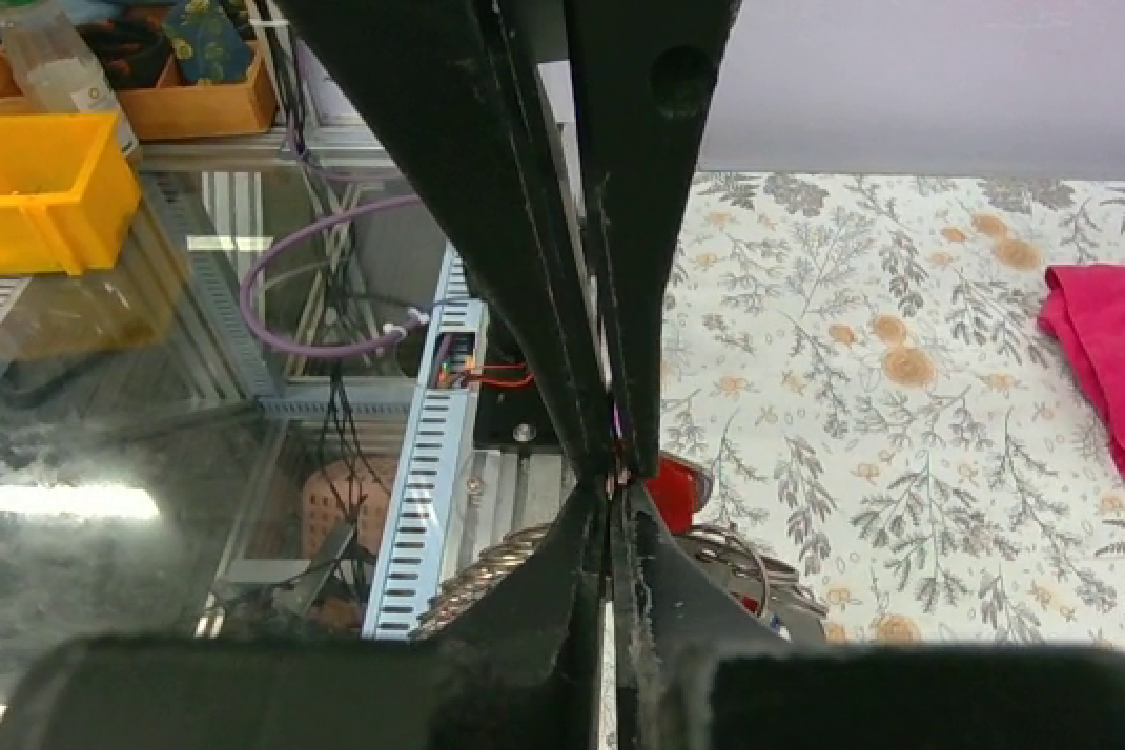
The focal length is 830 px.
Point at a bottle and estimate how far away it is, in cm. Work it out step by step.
Location: (55, 68)
Edges: (24, 91), (87, 49)
Size in pixels = √((87 − 24)² + (91 − 49)²) = 76 px
Physical size ≈ 6.3 cm
Depth = focal length × physical size ÷ size in pixels = 830 × 6.3 ÷ 76 = 68.8 cm
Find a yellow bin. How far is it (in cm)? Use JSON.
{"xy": [9, 173], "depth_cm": 69.6}
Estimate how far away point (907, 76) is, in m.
0.77
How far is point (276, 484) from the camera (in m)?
0.55
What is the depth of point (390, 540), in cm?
52.0
